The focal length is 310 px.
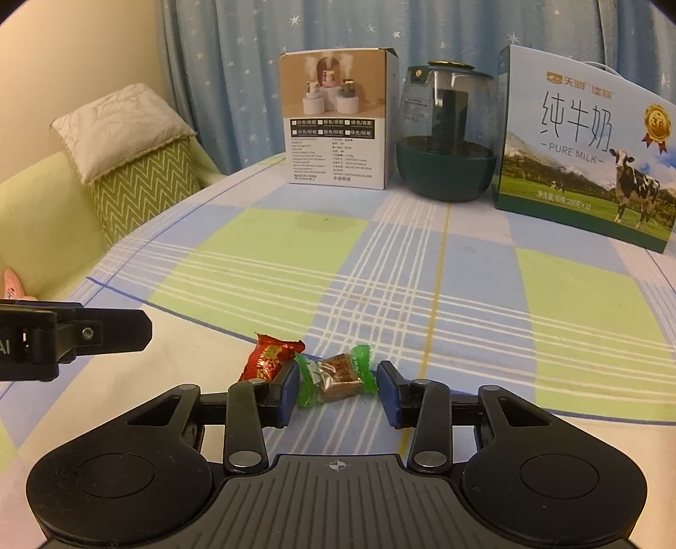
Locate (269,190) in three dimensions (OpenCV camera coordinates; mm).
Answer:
(-88, -135, 397)

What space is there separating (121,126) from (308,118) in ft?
2.723

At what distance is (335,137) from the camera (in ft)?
1.168

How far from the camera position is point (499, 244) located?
10.59 inches

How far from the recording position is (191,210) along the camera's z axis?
1.210ft

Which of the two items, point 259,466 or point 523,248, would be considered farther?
point 523,248

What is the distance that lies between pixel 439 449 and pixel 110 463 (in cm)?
7.0

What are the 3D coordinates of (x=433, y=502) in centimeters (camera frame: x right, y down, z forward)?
(1.7, 3.7, 4.5)

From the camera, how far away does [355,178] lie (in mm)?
380

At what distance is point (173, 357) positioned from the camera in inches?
7.37

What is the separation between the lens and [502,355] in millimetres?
173

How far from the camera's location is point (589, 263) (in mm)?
241

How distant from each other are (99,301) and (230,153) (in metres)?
1.057

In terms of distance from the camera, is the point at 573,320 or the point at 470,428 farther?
the point at 573,320

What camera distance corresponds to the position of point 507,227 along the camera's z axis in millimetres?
295

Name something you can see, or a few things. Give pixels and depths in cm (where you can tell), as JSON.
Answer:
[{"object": "dark green glass jar", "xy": [448, 139]}, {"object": "milk carton pack", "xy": [587, 152], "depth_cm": 24.4}, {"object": "white humidifier box", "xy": [338, 127], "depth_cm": 34.7}, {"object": "checked tablecloth", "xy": [423, 270], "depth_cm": 24.3}]

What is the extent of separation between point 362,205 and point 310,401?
24.4 centimetres

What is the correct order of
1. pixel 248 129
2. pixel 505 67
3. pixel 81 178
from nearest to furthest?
1. pixel 505 67
2. pixel 81 178
3. pixel 248 129
